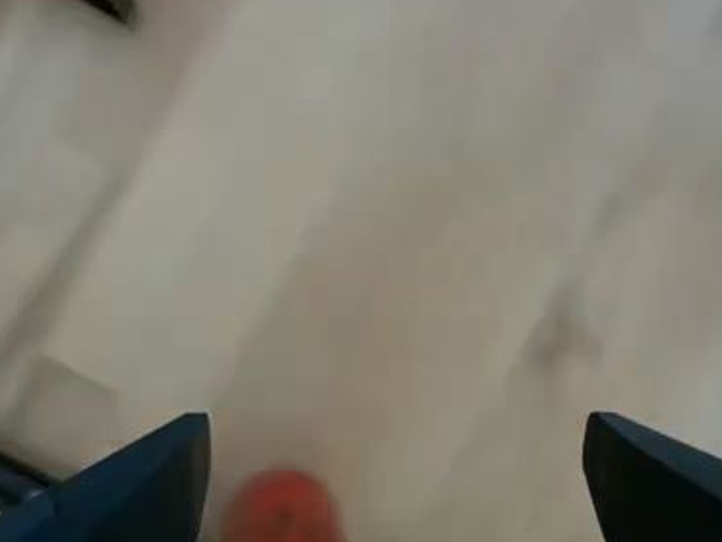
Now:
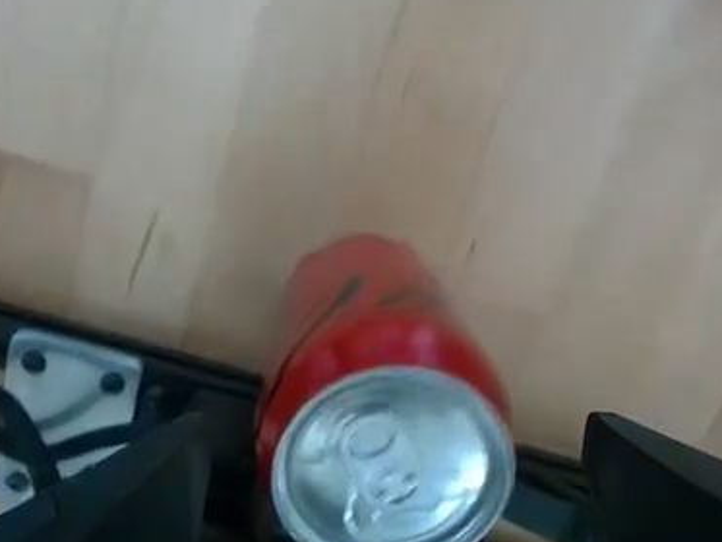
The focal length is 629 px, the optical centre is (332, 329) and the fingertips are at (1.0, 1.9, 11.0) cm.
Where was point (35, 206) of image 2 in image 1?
[74, 405]
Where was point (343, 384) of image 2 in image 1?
out of view
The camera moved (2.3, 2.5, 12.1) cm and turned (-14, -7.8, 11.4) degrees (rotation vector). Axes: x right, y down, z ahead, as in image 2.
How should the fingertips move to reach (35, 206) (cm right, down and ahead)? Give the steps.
Same point in image 1: (74, 405)
Lens distortion: small
Without the rotation = (74, 405) rotated by (14, 7.8, -11.4) degrees = (175, 290)
Parallax in x = 175 − 35 = 140 px
Pixels from centre = 175 − 332 = -157 px
Depth = (focal length × move right − pixels from centre × move ahead) / parallax = (629 × 2.3 − (-157) × 12.1) / 140 = (1446.7 − (-1899.7)) / 140 = 3346.4 / 140 = 23.9 cm
Right of the camera = (x − centre x) × depth / focal length = (35 − 332) × 23.9 / 629 = -11.3 cm
Down from the camera = (y − centre y) × depth / focal length = (206 − 329) × 23.9 / 629 = -4.7 cm
From the fingertips = (right, down, depth) − fingertips = (-11.3, -4.7, 23.9) − (1.0, 1.9, 11.0) = (-12.3, -6.6, 12.9) cm
If I closed now, would that point be between the fingertips? no
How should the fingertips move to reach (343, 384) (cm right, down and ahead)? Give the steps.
Same point in image 1: out of view, so can't triangulate
Depth ≈ 14.2 cm
Right of the camera = (x − centre x) × depth / focal length = (343 − 332) × 14.2 / 629 = 0.2 cm
Down from the camera = (y − centre y) × depth / focal length = (384 − 329) × 14.2 / 629 = 1.2 cm
From the fingertips = (right, down, depth) − fingertips = (0.2, 1.2, 14.2) − (1.0, 1.9, 11.0) = (-0.8, -0.7, 3.2) cm
If I closed now, would that point be between the fingertips? no
